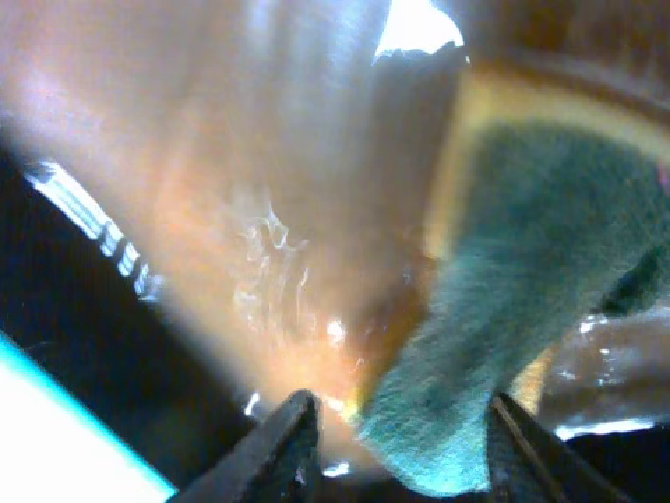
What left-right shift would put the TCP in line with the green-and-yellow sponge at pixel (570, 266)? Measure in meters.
Right by 0.032m.
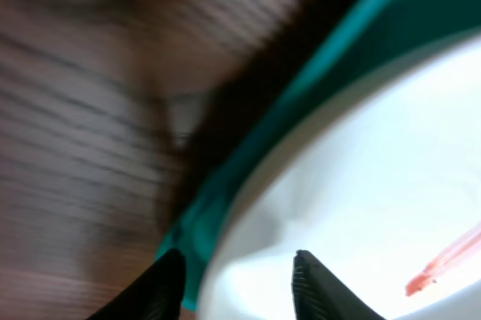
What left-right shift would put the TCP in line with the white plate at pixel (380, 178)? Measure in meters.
Right by 0.054m.
